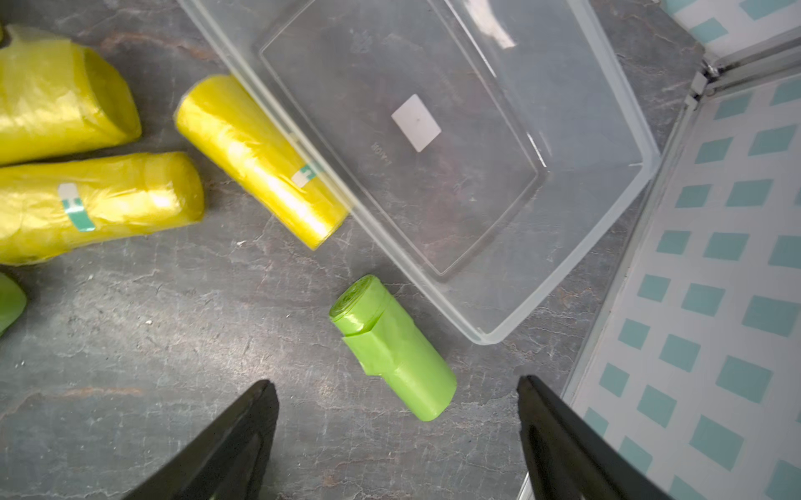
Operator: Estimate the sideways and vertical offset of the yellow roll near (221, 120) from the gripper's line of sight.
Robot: Left: 11.9 centimetres / up: 7.2 centimetres.
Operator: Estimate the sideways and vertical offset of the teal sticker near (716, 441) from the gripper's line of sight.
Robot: Right: 29.0 centimetres / down: 17.7 centimetres.
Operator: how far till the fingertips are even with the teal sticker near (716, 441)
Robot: 9.2 centimetres.
